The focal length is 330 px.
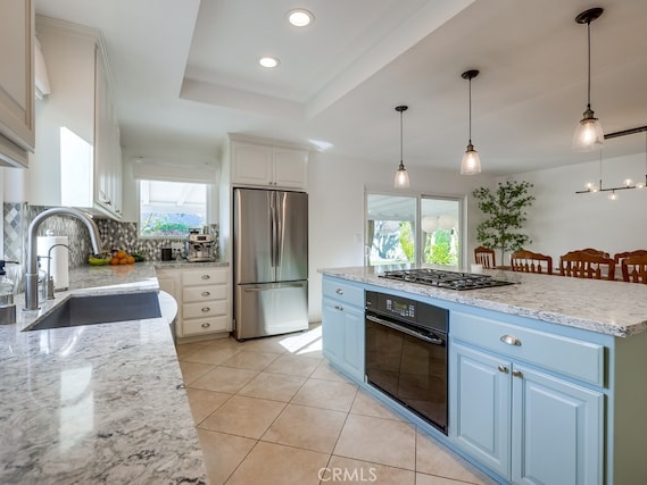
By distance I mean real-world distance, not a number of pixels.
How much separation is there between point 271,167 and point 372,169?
5.34 feet

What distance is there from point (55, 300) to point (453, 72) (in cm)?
267

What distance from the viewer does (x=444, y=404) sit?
1.76 metres

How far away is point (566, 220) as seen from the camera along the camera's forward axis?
5220 millimetres

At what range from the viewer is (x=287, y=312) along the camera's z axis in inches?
152

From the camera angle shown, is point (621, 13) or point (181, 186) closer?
point (621, 13)

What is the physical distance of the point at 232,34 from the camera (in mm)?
2169

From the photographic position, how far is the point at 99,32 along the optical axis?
1824 mm

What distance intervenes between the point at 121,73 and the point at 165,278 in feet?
6.46

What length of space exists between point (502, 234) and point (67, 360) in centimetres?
605

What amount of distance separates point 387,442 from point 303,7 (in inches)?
101

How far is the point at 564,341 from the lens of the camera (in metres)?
1.24

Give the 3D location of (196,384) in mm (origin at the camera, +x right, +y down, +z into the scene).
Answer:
(-1007, 1124, 2611)

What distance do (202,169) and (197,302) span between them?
170cm

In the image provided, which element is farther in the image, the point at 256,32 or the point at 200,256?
the point at 200,256

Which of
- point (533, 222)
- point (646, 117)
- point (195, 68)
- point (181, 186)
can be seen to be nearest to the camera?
point (195, 68)

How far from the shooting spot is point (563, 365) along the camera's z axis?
1244 millimetres

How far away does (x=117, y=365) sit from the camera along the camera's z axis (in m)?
0.82

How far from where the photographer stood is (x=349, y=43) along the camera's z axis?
88.2 inches

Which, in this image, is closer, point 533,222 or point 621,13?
point 621,13

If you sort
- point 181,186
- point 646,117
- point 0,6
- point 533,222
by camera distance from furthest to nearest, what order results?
point 533,222 > point 181,186 > point 646,117 > point 0,6

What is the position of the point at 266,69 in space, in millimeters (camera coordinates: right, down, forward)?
(-453, -1379, 2627)

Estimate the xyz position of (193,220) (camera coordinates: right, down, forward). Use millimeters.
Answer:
(-1697, -284, 4324)
